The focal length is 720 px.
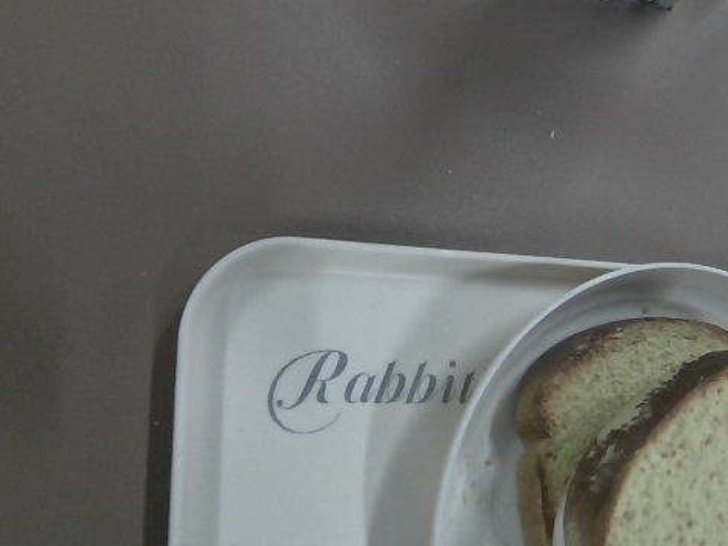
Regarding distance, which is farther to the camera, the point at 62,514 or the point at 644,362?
the point at 644,362

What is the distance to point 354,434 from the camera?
0.242m

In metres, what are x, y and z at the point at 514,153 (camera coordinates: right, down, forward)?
(0.059, -0.047, 0.278)

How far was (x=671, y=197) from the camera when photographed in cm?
29.8

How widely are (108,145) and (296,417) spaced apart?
107mm

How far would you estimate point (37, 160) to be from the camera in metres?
0.226

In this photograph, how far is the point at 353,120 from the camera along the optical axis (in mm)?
260

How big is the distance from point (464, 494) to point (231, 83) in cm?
16.4

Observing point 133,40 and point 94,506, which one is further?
point 133,40

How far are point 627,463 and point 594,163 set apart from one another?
0.129 meters

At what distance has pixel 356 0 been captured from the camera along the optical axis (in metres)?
0.267

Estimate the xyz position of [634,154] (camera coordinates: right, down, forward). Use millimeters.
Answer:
(113, -50, 296)

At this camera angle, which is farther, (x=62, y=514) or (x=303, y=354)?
(x=303, y=354)

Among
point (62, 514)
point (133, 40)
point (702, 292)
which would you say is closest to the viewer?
point (62, 514)

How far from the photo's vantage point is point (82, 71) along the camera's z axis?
0.234 meters

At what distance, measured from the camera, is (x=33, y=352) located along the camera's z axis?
0.217 meters

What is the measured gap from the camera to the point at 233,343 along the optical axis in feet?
0.766

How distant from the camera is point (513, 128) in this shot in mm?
279

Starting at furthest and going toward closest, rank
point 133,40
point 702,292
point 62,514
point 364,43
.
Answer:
point 702,292 → point 364,43 → point 133,40 → point 62,514

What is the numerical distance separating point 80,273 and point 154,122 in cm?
5.5

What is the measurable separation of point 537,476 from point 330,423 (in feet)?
0.237

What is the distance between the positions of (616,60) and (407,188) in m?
0.116

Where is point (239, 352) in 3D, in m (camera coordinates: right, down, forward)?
(-0.040, 0.026, 0.234)
